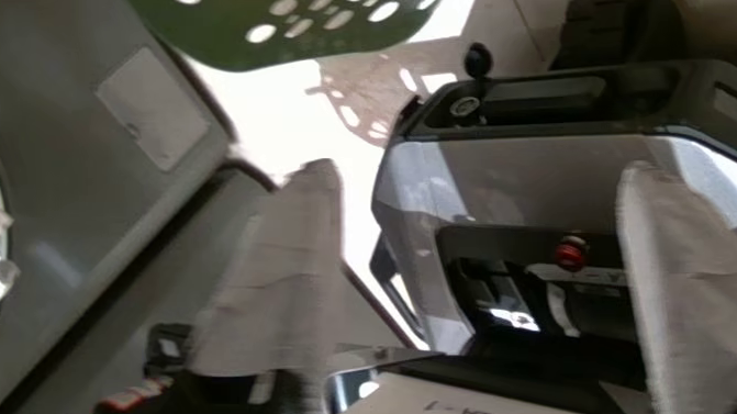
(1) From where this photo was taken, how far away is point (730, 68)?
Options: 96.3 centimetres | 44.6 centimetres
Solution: 44.6 centimetres
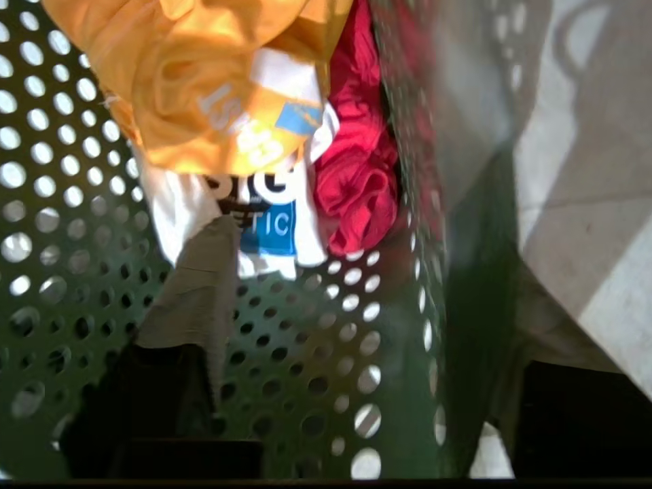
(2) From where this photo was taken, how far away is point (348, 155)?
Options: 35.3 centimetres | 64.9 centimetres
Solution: 35.3 centimetres
